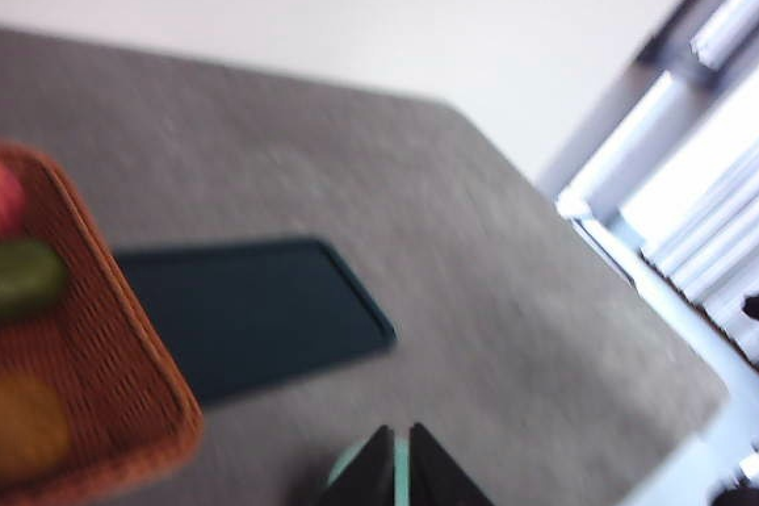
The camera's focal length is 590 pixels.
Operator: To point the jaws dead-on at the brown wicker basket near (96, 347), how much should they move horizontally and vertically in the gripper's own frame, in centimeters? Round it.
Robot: left by 21, down by 10
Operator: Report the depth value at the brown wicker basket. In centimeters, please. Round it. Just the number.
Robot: 40
